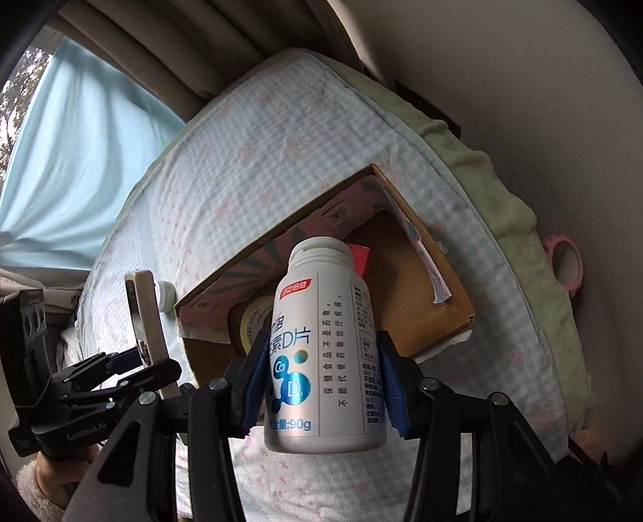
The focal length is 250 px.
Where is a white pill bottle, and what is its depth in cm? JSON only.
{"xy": [324, 399], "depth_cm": 7.6}
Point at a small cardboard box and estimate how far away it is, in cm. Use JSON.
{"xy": [420, 301], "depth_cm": 26.8}
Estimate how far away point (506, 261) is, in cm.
23.4
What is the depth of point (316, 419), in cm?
7.2
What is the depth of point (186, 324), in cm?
30.7
